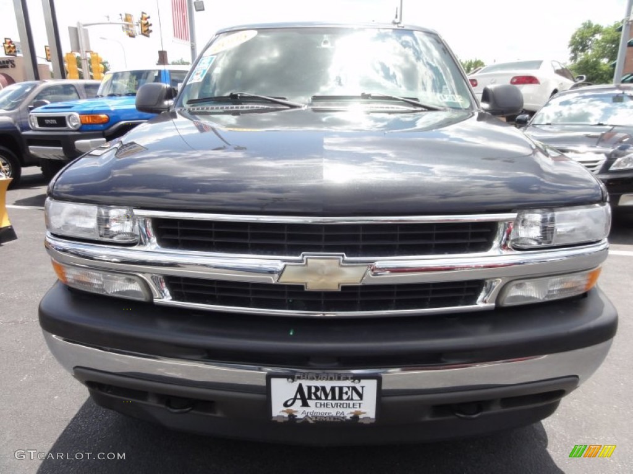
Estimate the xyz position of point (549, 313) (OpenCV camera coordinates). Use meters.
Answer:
(0.82, 0.27, 1.79)

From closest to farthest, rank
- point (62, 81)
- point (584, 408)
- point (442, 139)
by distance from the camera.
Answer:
point (442, 139) → point (584, 408) → point (62, 81)

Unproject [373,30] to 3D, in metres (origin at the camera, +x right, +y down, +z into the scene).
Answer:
(0.36, -1.31, 3.21)

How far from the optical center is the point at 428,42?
3.32 meters

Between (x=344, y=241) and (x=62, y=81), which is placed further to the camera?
(x=62, y=81)

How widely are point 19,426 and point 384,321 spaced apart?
1922mm

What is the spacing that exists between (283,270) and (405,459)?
3.74 ft

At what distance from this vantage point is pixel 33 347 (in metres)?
3.25

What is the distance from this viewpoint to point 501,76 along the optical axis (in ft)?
41.4

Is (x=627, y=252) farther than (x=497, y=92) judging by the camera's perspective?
Yes

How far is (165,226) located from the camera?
1.74m

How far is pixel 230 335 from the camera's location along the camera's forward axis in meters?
1.67

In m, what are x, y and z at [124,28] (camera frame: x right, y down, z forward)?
(-11.32, -12.31, 29.89)

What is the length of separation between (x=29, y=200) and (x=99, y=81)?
4.14 m

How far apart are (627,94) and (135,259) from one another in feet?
26.4

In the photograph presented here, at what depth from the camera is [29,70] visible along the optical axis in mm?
21500

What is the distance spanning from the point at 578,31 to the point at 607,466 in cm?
8026

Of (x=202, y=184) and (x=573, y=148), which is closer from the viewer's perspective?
(x=202, y=184)

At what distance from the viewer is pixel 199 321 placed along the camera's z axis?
174cm

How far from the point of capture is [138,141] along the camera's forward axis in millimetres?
2207

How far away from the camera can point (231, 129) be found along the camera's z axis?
2230 millimetres

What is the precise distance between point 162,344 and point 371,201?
831 mm

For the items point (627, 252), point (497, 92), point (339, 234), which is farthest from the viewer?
point (627, 252)
